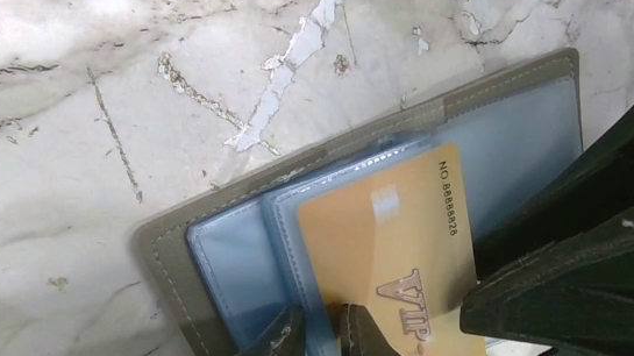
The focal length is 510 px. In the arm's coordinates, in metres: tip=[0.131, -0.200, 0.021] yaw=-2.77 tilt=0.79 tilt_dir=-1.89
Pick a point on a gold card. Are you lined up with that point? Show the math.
Gold card: at (384, 227)
Where the gripper would land if lowered straight down: (325, 315)
Error right in the picture ≈ 0.018 m
Error up in the picture ≈ 0.025 m
Picture right, in the arm's axes = (cos(yaw), sin(yaw)) = (cos(-2.77), sin(-2.77)) = (-0.932, -0.363)
Picture up, in the arm's axes = (-sin(yaw), cos(yaw)) = (0.363, -0.932)
Move = error right · picture right + error up · picture up = 0.018 · (-0.932, -0.363) + 0.025 · (0.363, -0.932) = (-0.008, -0.030) m
New position = tip + move = (0.131, -0.200) + (-0.008, -0.030) = (0.123, -0.230) m
Distance to move = √((-0.008)² + (-0.030)²) = 0.031 m
Lined up (within 0.02 m)? 0.031 ≥ 0.02, so no
